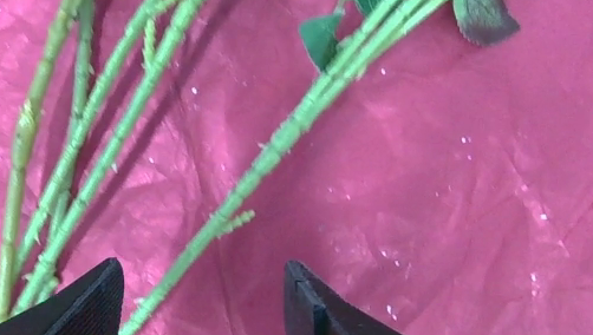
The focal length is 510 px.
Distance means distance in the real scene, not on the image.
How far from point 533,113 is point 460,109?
0.078ft

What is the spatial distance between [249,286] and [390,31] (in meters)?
0.096

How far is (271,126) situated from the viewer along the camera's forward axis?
0.179 m

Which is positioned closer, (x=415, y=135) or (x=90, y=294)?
(x=90, y=294)

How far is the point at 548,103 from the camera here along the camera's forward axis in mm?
183

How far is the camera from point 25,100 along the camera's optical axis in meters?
0.176

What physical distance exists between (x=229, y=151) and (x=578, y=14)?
0.402 feet

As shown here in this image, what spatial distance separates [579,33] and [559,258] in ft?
0.245

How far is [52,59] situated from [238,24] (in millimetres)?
66

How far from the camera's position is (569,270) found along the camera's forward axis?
0.184 metres

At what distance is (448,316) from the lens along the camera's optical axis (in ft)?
0.595

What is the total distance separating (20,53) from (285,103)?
3.87 inches

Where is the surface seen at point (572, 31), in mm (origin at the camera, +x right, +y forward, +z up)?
(89, 183, 44)

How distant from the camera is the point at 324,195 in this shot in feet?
0.591

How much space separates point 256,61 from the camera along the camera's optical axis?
179 mm

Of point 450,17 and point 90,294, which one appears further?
point 450,17

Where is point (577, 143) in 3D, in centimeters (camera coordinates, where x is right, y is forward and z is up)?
(9.2, 18.4, 0.7)

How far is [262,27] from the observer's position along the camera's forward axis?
0.179 m

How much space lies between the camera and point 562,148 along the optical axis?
18.4 centimetres

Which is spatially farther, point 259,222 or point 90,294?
point 259,222

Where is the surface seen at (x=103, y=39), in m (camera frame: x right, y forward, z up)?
(-0.069, 0.177, 0.046)
